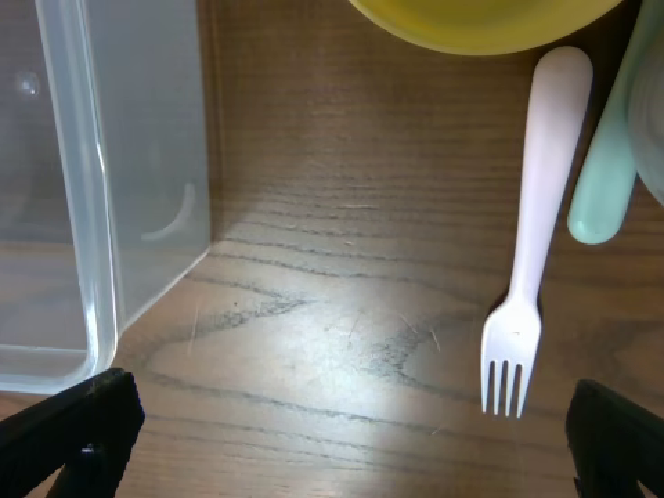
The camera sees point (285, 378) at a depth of 24 centimetres.
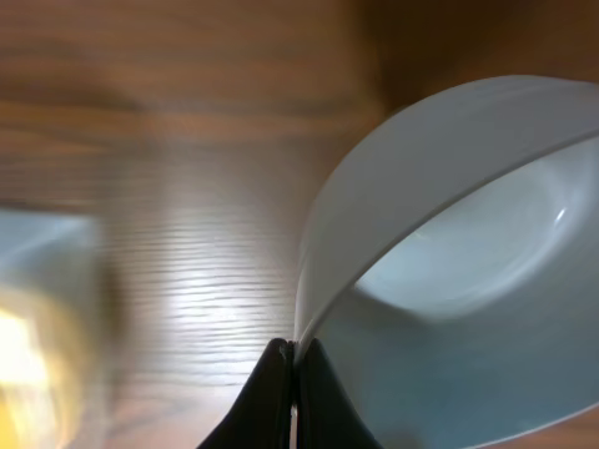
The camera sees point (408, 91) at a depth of 22 centimetres.
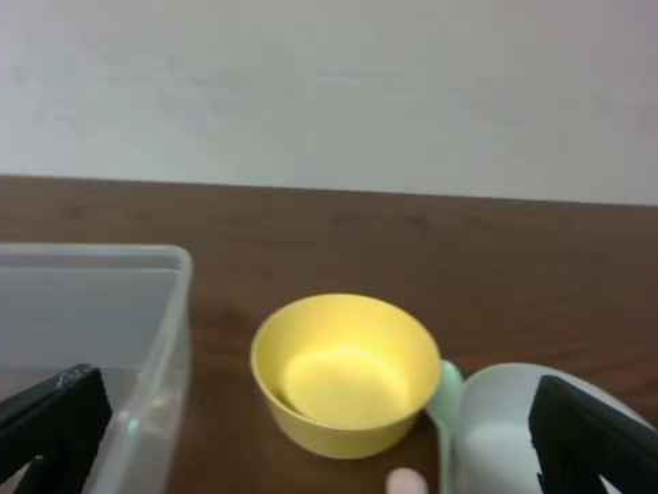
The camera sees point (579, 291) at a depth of 43 centimetres.
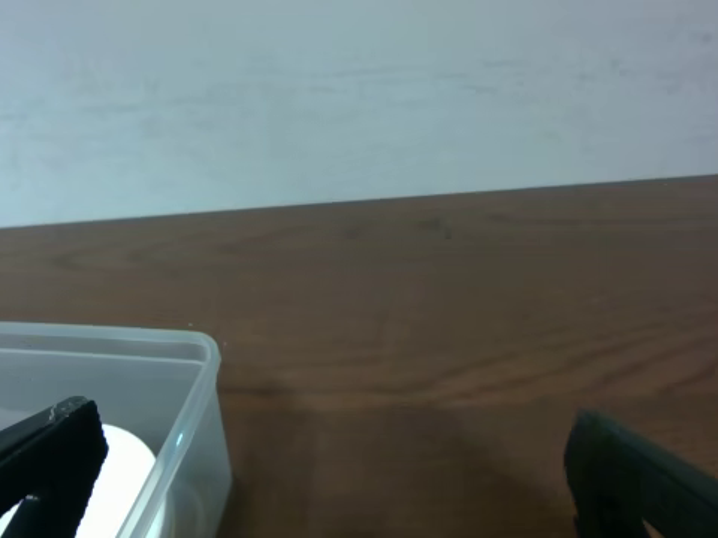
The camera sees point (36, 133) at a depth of 54 centimetres.
